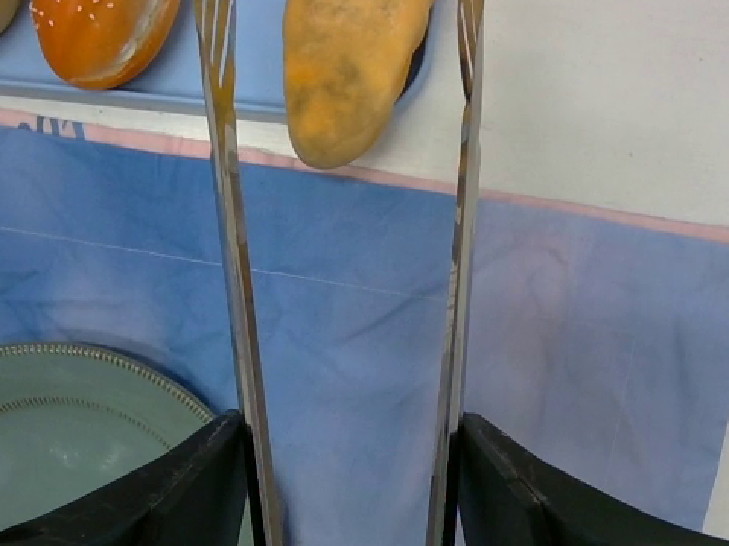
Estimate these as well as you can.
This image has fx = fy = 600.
- Is the straight-line distance from the robot's fingertips to the bread seen at (102,26) more than 10 centimetres?
- Yes
- Please indicate whether the round grey-green plate seen at (17,429) is to the right or left of the gripper jaws in the image.
- Left
- Regarding the picture, is the bread seen at (102,26) down or up from the round grey-green plate seen at (17,429)?
- Up
